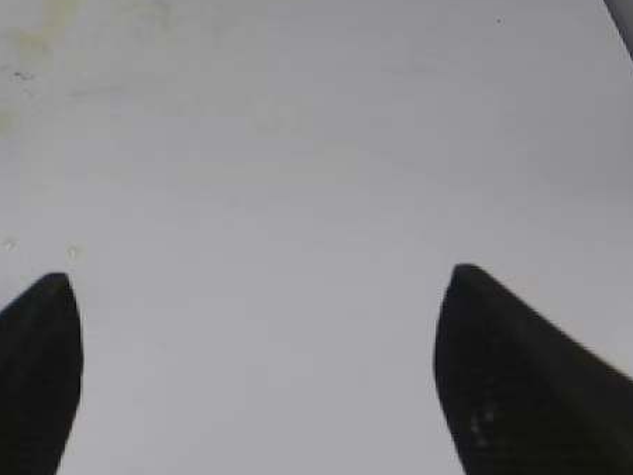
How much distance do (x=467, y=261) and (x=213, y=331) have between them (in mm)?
139

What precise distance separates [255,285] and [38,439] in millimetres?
254

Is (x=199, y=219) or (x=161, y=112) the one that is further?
(x=161, y=112)

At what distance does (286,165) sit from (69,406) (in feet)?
0.967

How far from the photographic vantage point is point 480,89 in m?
0.449

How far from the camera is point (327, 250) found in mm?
371

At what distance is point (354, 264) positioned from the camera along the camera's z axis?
367 mm

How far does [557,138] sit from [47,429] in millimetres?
388

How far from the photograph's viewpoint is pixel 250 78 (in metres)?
0.435

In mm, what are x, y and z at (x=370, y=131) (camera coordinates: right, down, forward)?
(33, -64, 420)

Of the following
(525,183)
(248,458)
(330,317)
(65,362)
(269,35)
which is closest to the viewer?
(65,362)

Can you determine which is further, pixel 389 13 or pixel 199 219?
pixel 389 13

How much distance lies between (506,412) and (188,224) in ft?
0.946

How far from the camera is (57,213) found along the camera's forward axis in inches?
14.36

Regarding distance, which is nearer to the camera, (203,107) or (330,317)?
(330,317)

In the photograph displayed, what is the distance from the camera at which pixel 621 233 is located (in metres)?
0.397

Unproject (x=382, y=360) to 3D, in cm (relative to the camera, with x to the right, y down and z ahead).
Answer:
(3.1, 5.8, 34.0)

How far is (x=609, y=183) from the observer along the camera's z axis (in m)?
0.415

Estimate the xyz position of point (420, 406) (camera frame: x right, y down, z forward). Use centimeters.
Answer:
(4.7, 7.7, 32.9)

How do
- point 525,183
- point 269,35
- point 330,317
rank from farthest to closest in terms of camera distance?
1. point 269,35
2. point 525,183
3. point 330,317

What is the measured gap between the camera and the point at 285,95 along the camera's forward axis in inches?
16.90

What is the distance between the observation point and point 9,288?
338 mm

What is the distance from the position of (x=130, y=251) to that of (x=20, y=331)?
26.9 centimetres
